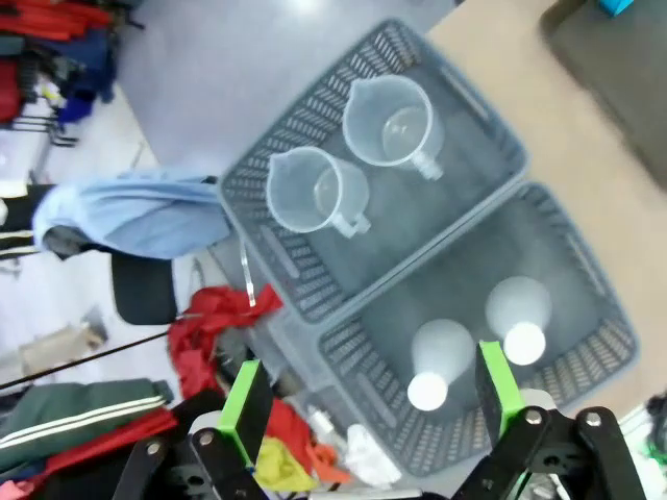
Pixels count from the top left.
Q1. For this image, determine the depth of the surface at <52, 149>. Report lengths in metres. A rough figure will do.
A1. 2.52

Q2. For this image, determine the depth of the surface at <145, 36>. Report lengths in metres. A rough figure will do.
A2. 1.92

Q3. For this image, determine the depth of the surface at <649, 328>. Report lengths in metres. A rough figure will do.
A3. 0.37

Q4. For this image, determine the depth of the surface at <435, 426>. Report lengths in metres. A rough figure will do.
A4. 0.49

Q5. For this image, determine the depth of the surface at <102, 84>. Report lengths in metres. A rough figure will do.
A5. 2.06

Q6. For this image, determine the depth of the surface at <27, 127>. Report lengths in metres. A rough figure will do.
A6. 2.40

